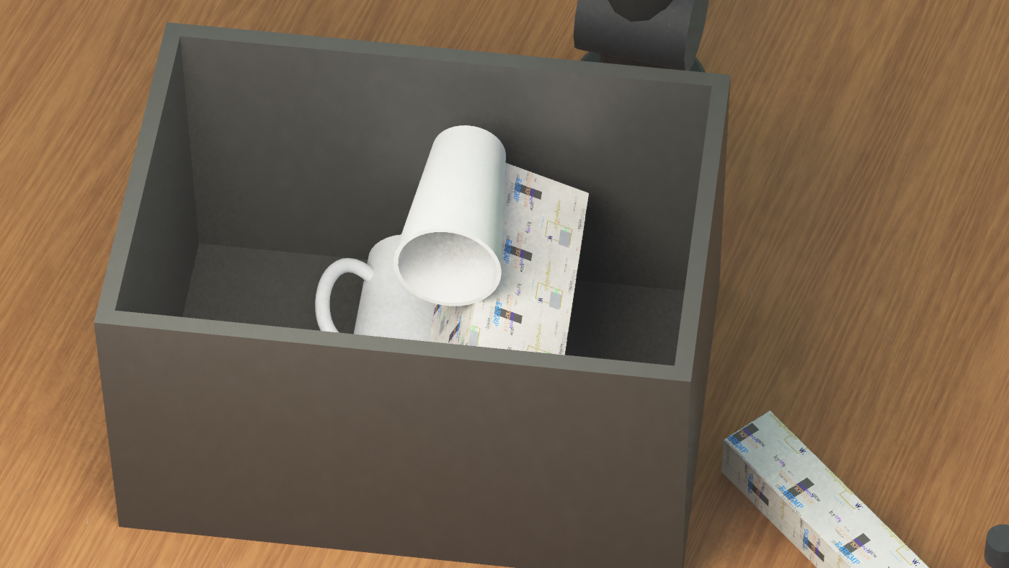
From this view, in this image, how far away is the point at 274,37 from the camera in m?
2.921

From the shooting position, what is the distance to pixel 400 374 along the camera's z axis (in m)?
2.768

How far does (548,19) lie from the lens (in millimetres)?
3229

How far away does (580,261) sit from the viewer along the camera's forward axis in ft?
10.011

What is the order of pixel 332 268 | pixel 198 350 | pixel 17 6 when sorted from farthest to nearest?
1. pixel 17 6
2. pixel 332 268
3. pixel 198 350

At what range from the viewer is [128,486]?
2.901 m

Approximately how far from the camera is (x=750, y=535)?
9.618ft

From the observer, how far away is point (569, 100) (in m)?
2.922

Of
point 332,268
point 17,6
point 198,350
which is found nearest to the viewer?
point 198,350

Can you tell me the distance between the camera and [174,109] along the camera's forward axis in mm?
2930

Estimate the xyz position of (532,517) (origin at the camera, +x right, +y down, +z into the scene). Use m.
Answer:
(0.018, 0.153, 2.869)

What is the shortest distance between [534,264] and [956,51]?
1.512 ft

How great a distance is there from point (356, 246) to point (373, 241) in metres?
0.015

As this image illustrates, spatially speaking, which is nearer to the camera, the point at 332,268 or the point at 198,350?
the point at 198,350

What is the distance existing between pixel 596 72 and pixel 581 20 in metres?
0.165

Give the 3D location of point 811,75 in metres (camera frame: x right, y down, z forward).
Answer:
(0.224, -0.152, 3.193)

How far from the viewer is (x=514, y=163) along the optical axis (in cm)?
297.9

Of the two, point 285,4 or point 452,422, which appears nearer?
point 452,422

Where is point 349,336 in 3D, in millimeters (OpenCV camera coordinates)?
(-98, 33, 2760)

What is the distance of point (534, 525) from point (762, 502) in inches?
6.48

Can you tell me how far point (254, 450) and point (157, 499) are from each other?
0.314ft

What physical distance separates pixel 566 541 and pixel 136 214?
1.173 feet
